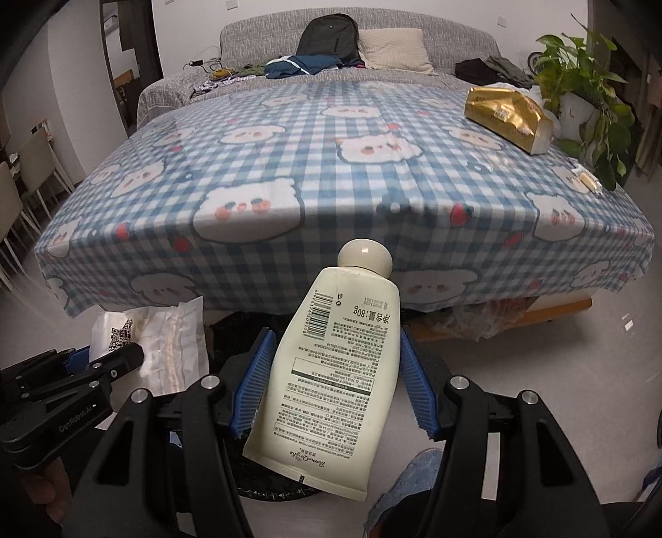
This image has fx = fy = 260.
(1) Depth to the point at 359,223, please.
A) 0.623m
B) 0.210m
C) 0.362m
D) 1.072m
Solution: B
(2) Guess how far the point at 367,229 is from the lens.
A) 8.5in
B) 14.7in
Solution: A
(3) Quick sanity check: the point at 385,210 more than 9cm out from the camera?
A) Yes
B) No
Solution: A
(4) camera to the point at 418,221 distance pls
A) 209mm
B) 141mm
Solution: A
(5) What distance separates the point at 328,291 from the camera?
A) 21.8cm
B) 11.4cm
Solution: B
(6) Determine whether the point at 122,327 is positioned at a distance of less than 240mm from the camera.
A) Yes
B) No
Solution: A
